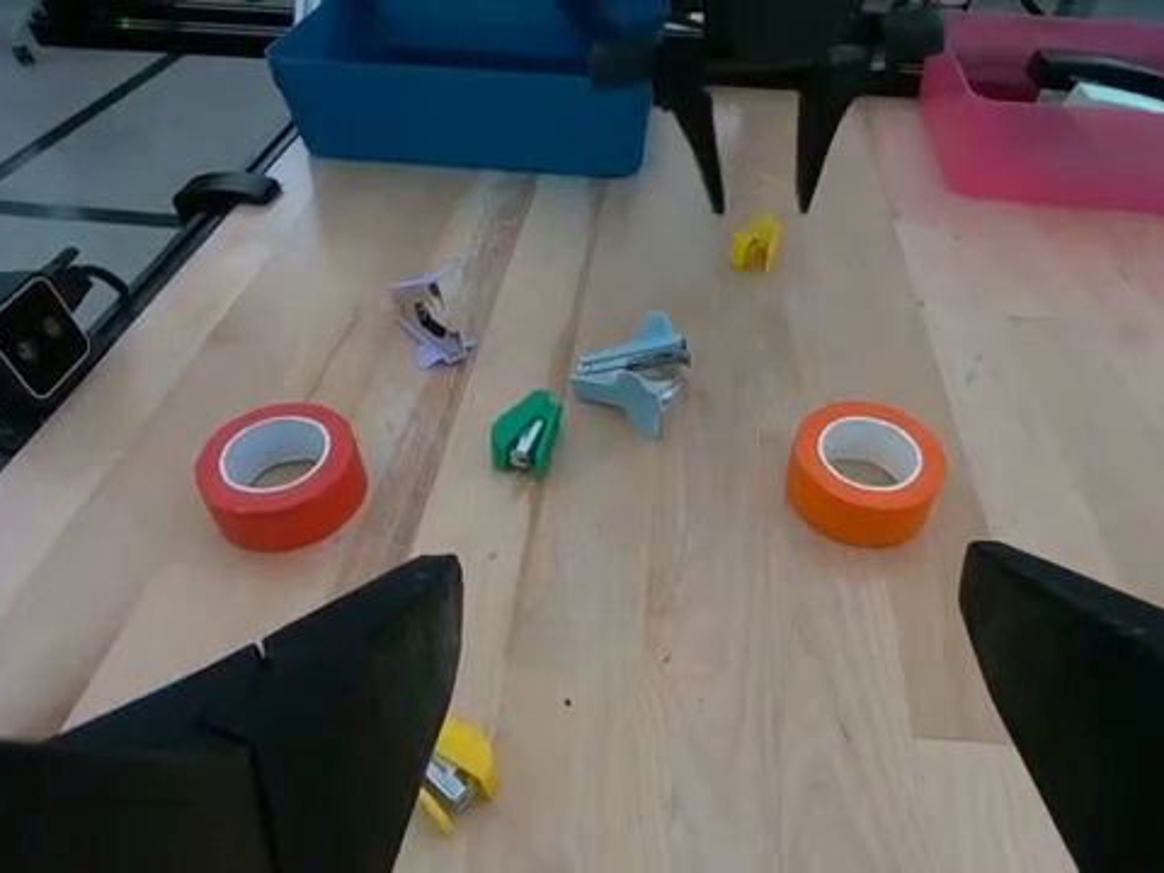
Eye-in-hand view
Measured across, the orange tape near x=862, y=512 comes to 6.2 cm.
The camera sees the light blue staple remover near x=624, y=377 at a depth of 35.0 cm.
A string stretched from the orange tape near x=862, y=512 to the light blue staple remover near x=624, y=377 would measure 11.8 cm.
